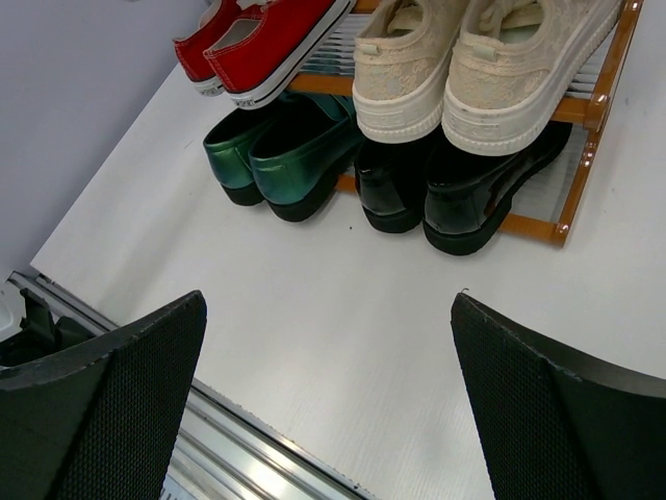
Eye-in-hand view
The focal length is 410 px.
(1) What's the camera's distance to point (537, 261)? I need it in centimeters.
Solution: 42.9
(2) Looking at this photo, what's the depth of point (143, 315)? I need it in centimeters.
Solution: 60.0
(3) Check: point (208, 46) nearer than 30 cm to camera?
Solution: No
(4) How far into the scene is point (460, 107), counting from the camera? I need it in centimeters.
Solution: 30.3
(5) Between point (342, 480) and point (365, 313), which is further from where the shot was taken?
Solution: point (365, 313)
(6) Quick one: depth of point (629, 352)? I need it in centimeters.
Solution: 36.6
(7) Based on this photo, what's the distance between point (365, 313) and point (629, 352)? I need it in centimeters.
Solution: 25.6
(8) Not the pixel distance, the real one: how far is point (460, 107) from point (208, 46)? I need it in centimeters.
Solution: 30.6
